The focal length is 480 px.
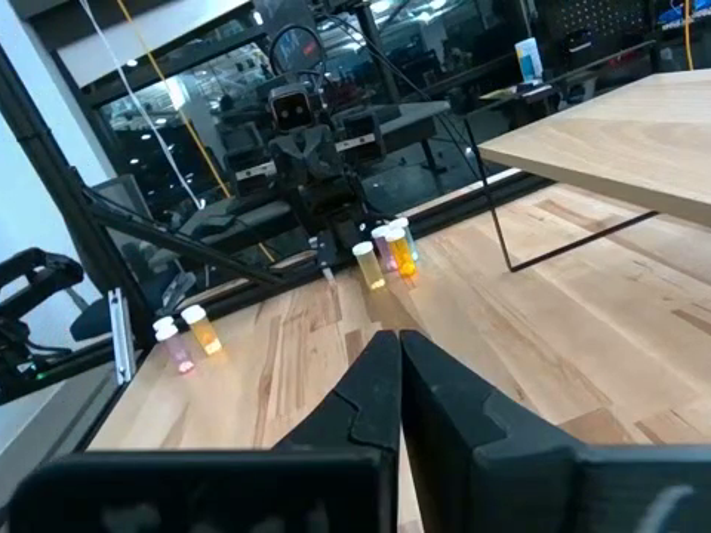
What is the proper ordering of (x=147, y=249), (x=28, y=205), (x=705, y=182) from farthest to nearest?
(x=28, y=205)
(x=147, y=249)
(x=705, y=182)

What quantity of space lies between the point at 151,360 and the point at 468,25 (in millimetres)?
3616

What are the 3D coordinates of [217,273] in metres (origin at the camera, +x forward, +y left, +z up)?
(0.899, 0.258, -0.012)

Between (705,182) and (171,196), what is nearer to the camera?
(705,182)

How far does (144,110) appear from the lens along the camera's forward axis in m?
3.55

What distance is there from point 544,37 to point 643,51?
1.875 ft

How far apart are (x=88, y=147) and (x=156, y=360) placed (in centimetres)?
339.7

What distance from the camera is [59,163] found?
687mm

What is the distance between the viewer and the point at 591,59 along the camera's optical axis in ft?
7.12

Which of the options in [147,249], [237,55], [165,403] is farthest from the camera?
[237,55]

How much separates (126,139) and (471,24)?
2708 mm

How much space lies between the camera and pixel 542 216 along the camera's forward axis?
0.65 m

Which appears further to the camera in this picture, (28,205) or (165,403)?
(28,205)

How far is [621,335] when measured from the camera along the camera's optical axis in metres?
0.38

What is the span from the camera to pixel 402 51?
3.59m

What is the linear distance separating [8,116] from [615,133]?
2.444ft

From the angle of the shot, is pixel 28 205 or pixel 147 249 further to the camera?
pixel 28 205

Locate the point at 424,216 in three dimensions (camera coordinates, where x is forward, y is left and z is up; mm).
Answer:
(807, -116, 83)

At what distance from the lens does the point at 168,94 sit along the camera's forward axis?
3.58 meters

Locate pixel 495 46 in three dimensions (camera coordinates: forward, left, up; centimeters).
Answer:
(358.7, -105.1, 165.1)

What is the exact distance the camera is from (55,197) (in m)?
0.70

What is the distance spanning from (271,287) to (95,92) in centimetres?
353.7

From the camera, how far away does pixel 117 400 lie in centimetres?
63.8
